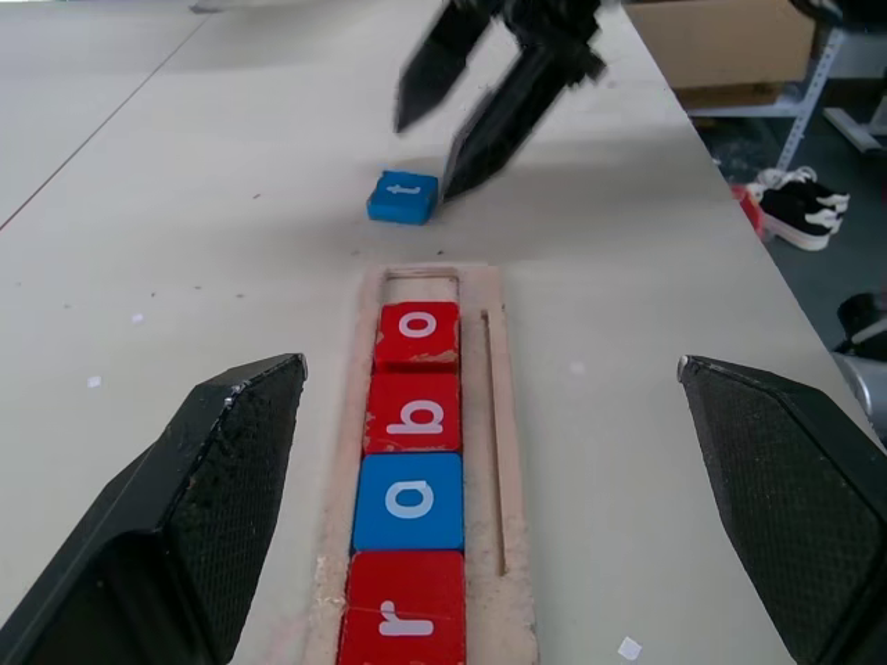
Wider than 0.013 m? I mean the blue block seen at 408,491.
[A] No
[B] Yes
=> B
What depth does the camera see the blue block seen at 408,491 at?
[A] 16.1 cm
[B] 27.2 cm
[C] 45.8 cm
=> A
